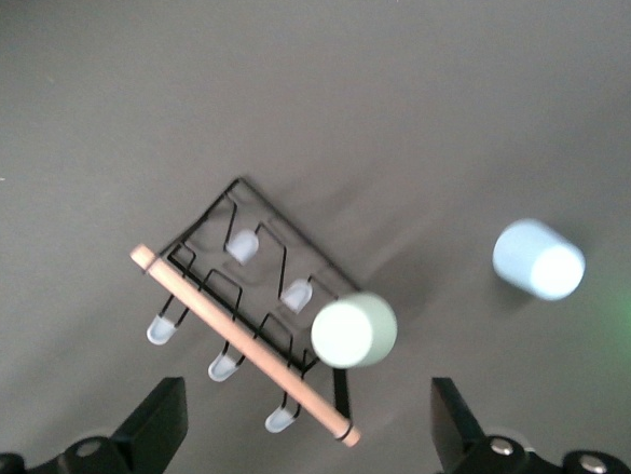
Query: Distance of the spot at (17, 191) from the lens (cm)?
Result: roughly 48 centimeters
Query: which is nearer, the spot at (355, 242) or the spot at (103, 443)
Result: the spot at (103, 443)
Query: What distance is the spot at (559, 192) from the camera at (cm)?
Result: roughly 50 centimeters
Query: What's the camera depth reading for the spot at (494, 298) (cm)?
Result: roughly 53 centimeters
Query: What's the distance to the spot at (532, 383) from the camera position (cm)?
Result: roughly 56 centimeters
